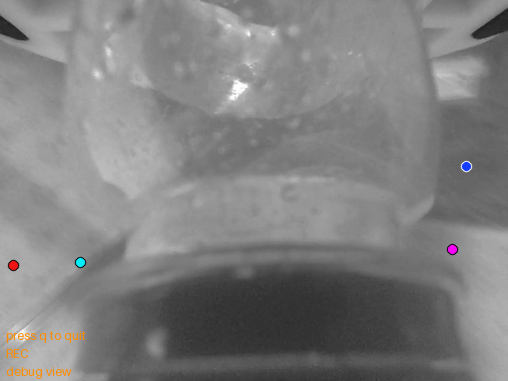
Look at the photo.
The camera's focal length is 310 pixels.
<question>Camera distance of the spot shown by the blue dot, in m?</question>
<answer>0.430</answer>
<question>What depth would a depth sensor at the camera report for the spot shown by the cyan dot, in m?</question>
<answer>0.717</answer>
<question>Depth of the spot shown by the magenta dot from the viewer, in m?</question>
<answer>0.462</answer>
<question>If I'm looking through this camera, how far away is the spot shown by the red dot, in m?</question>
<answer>0.616</answer>
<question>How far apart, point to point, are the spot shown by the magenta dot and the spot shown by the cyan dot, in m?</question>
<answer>0.749</answer>
